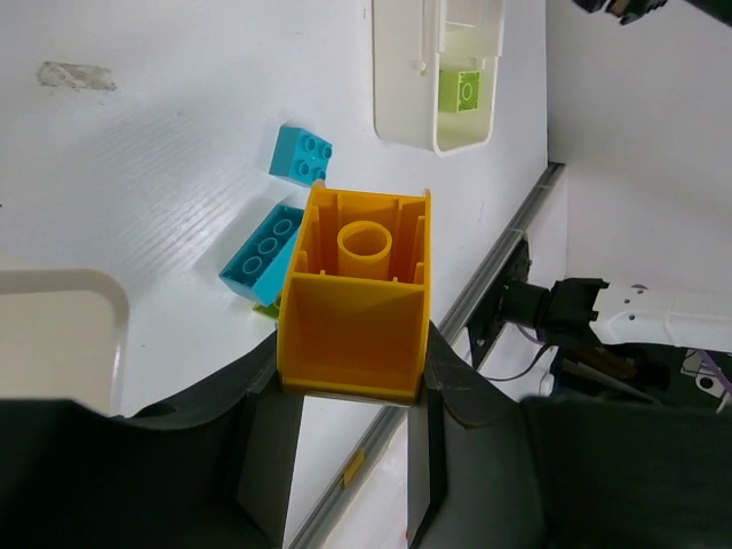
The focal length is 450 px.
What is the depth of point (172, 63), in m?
0.224
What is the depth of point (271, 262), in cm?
27.4
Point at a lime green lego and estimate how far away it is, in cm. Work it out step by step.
Pixel: (459, 85)
Opposite edges: (458, 111), (460, 71)
Span in the image = √((460 − 458)² + (111 − 71)²) = 40 px
Real span ≈ 3.0 cm
Depth = focal length × real span / span in the image = 450 × 3.0 / 40 = 33.8 cm
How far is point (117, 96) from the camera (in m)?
0.208
